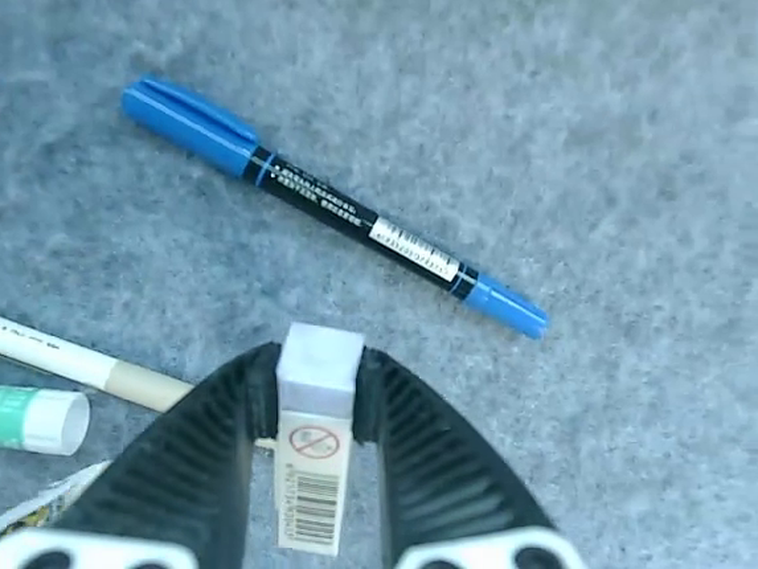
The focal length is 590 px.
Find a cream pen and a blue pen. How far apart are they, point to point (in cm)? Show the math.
Cream pen: at (37, 347), depth ≈ 18.9 cm
Blue pen: at (328, 204), depth ≈ 17.6 cm
Gap in the image plane ≈ 10.3 cm
Depth gap = 18.9 - 17.6 = 1.3 cm
Straight-line distance = √(gap in the image plane² + depth gap²) = √(10.3² + 1.3²) = 10.4 cm
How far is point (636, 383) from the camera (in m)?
0.192
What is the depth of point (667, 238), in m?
0.183
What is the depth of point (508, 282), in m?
0.188
